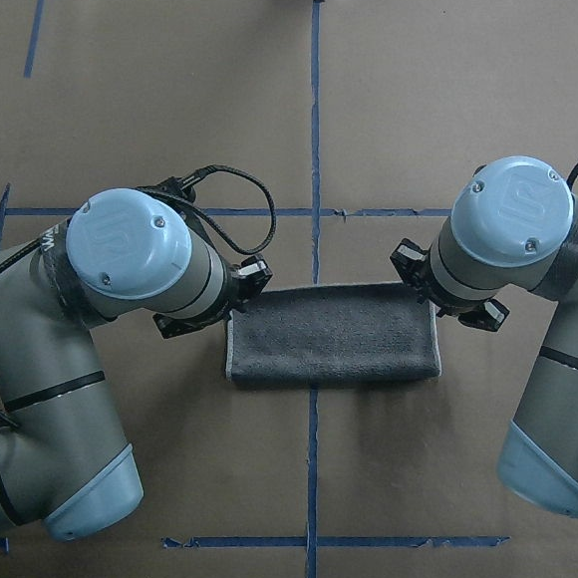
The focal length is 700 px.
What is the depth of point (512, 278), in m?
0.52
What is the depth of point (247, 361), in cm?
81.2
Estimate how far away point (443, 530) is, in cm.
76.1
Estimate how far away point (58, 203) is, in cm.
89.6
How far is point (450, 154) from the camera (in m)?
0.93
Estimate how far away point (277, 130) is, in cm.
93.9
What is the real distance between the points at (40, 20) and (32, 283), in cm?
66.0
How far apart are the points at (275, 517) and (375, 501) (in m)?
0.11
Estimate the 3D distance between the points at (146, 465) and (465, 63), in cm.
68.2
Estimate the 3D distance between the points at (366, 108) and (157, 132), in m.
0.28
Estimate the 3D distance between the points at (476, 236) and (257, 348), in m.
0.40
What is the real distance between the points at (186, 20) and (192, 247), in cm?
60.6
